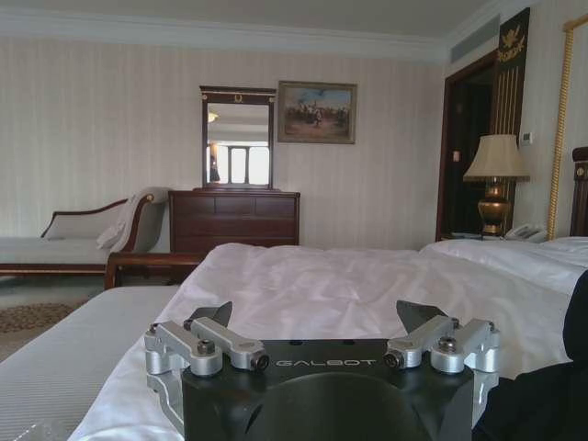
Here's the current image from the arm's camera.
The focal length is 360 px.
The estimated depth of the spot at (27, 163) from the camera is 343.2 cm.
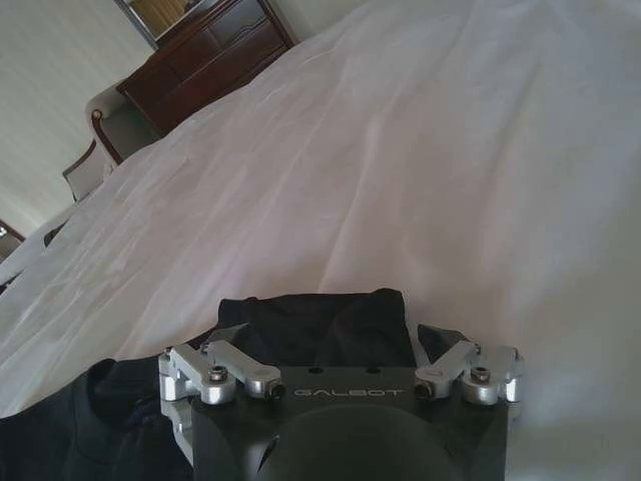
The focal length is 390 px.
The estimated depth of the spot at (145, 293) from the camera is 43.9 cm.
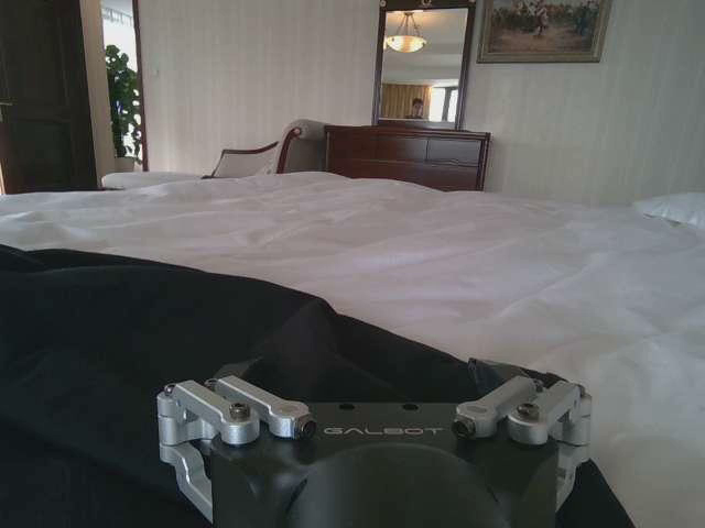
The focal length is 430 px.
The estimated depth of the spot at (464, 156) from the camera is 285.0 cm.
